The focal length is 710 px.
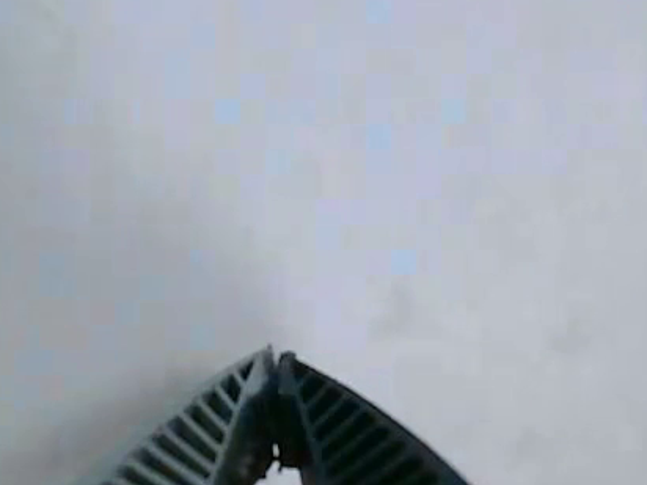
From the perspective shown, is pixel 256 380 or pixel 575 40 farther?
pixel 575 40

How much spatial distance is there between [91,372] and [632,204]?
108mm

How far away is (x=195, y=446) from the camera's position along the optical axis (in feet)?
0.336

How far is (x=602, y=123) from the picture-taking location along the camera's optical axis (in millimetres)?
142

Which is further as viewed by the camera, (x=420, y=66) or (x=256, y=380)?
(x=420, y=66)

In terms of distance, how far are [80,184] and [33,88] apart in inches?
0.82

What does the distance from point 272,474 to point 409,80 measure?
0.262 ft

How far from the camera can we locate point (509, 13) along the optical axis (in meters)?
0.143

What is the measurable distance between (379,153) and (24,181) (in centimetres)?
6.8

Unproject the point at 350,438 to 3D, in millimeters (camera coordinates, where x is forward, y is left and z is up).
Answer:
(104, -4, -29)

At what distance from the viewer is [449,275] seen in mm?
137

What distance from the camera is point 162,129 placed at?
0.449 ft

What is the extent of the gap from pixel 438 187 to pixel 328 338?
0.119 feet

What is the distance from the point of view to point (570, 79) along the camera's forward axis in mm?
142

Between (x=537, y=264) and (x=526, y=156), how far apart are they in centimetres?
2.1

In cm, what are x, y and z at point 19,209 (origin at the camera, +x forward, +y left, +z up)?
(13.4, 5.7, 0.6)

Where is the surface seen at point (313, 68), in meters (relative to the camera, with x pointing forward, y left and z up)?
(0.140, 0.002, 0.034)

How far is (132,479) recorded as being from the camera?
0.094 m

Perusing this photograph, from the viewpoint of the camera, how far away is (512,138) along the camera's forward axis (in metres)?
0.140

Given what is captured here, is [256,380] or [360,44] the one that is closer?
[256,380]

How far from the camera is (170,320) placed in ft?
0.435
